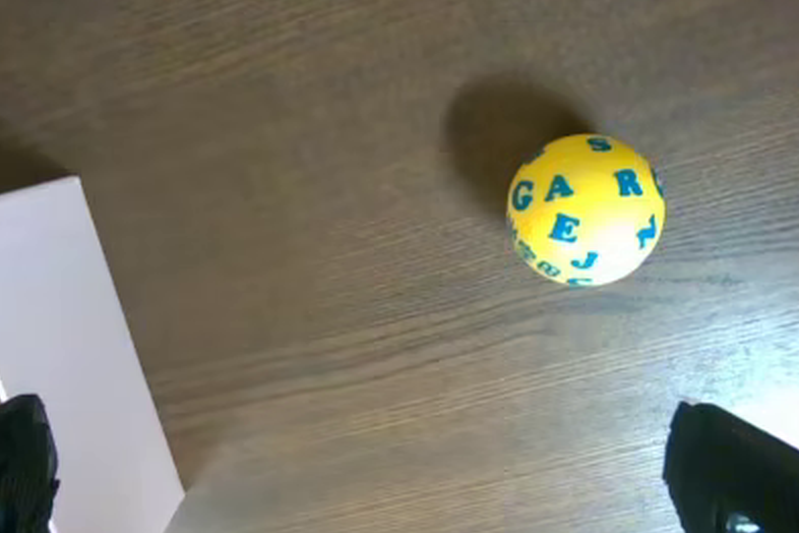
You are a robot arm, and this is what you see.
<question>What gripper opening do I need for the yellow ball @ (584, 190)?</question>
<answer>2.4 inches</answer>
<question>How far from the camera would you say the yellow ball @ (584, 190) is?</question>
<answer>10.4 inches</answer>
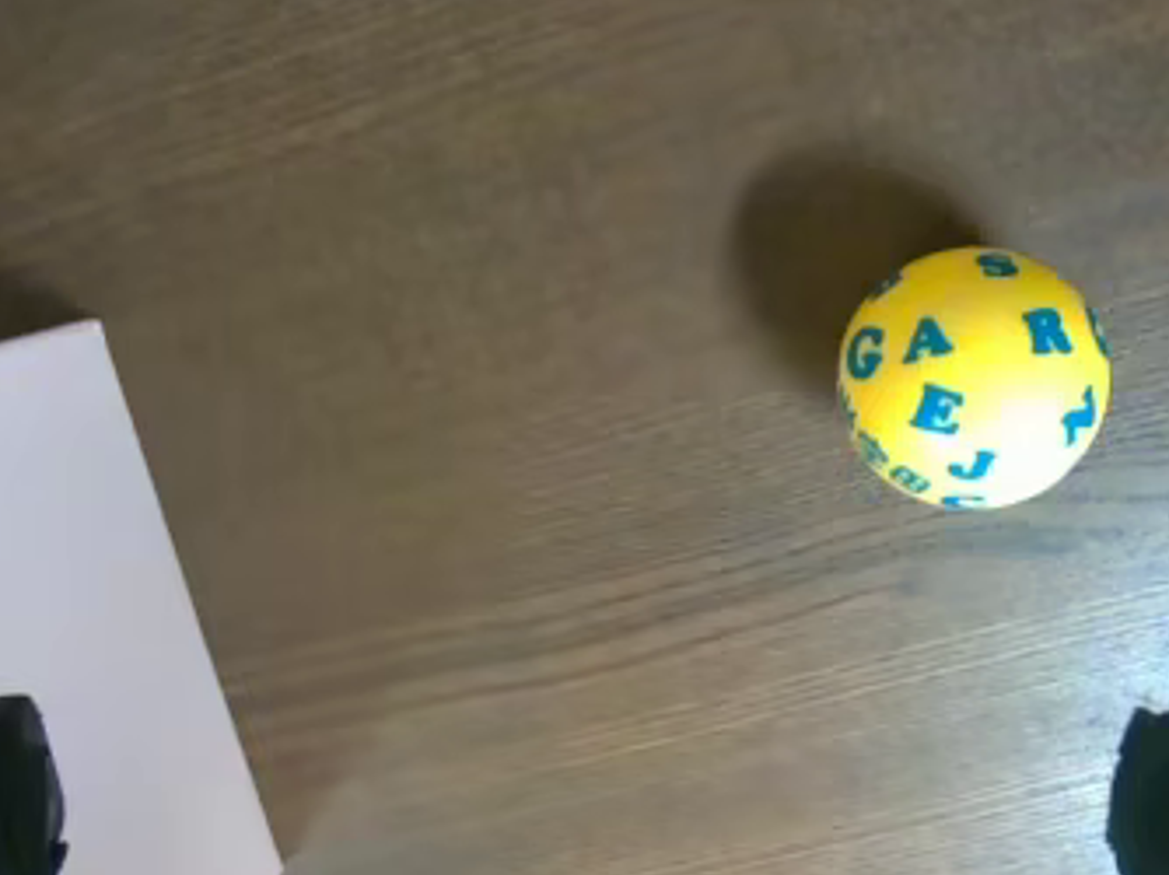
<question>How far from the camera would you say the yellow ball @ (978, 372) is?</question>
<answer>10.3 inches</answer>
